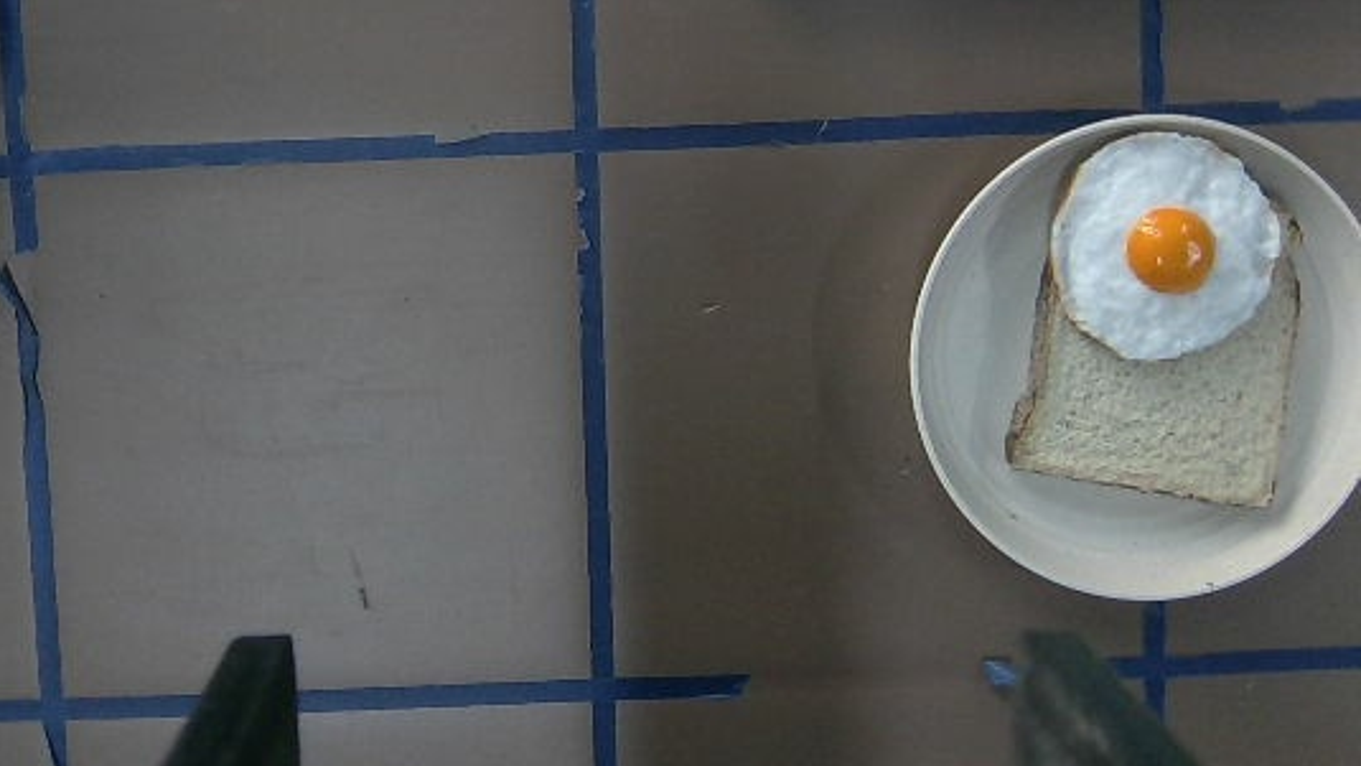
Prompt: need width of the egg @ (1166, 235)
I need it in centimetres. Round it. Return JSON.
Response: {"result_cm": 9}

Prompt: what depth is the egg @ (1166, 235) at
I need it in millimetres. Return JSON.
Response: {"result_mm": 467}

